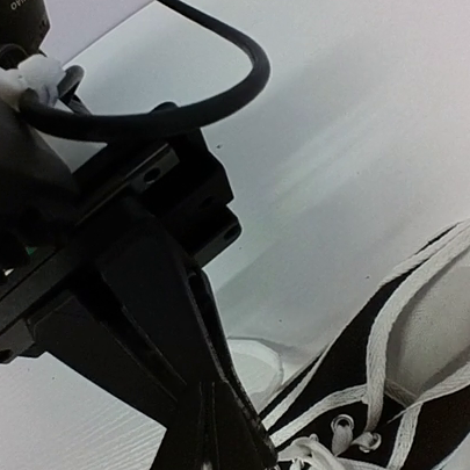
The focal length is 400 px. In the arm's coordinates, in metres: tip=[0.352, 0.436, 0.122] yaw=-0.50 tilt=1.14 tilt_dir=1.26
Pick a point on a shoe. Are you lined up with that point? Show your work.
Shoe: at (388, 402)
Going straight down, the gripper lands at: (208, 400)
Offset right in the image ~ 0.045 m
Offset up in the image ~ -0.001 m
Image right, in the arm's axes = (cos(yaw), sin(yaw)) = (cos(-0.50), sin(-0.50)) = (0.878, -0.479)
Image up, in the arm's axes = (-sin(yaw), cos(yaw)) = (0.479, 0.878)
Move = offset right * image right + offset up * image up = 0.045 * (0.878, -0.479) + (-0.001) * (0.479, 0.878) = (0.039, -0.022) m
Target = tip + move = (0.352, 0.436) + (0.039, -0.022) = (0.391, 0.414) m
Length of the move = sqrt(0.039**2 + (-0.022)**2) = 0.045 m
Lined up (within 0.02 m)? 0.045 >= 0.02, so no
